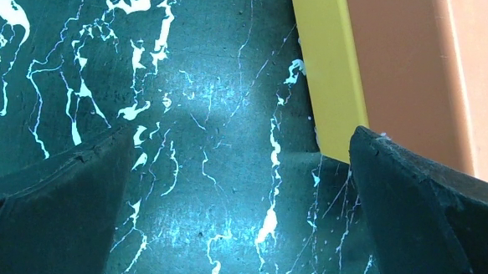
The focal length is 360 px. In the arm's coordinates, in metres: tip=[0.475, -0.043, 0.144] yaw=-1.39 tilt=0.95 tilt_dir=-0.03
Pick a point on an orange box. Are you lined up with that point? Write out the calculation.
Orange box: pixel (485, 11)
Spot straight below the gripper: (195, 120)
Gap right in the picture ≈ 0.106 m
Gap up in the picture ≈ 0.052 m
Picture right, in the arm's axes = (cos(yaw), sin(yaw)) = (cos(-1.39), sin(-1.39)) = (0.180, -0.984)
Picture up, in the arm's axes = (-sin(yaw), cos(yaw)) = (0.984, 0.180)
Move = gap right × picture right + gap up × picture up = 0.106 × (0.180, -0.984) + 0.052 × (0.984, 0.180) = (0.070, -0.095) m
New position = tip + move = (0.475, -0.043) + (0.070, -0.095) = (0.545, -0.138) m
Length of the move = √(0.070² + (-0.095)²) = 0.118 m
Lined up (within 0.02 m)? 0.118 ≥ 0.02, so no
